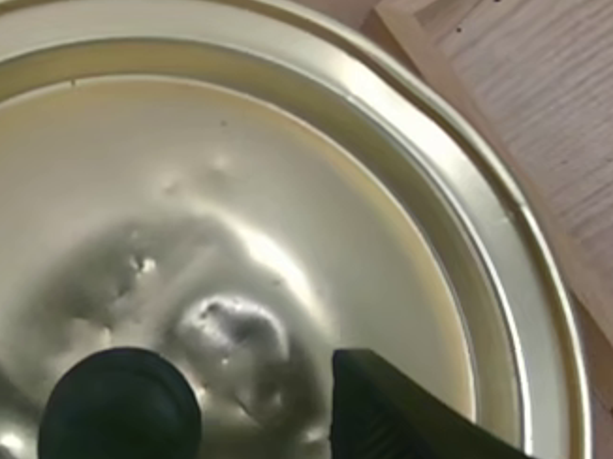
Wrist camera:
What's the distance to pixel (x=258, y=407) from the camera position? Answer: approximately 13.7 cm
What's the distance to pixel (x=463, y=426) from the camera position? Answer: approximately 8.9 cm
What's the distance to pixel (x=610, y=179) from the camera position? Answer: approximately 22.3 cm
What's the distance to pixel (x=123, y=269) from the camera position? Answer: approximately 13.9 cm
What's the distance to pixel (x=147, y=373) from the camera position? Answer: approximately 12.1 cm
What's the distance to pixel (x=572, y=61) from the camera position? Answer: approximately 22.6 cm
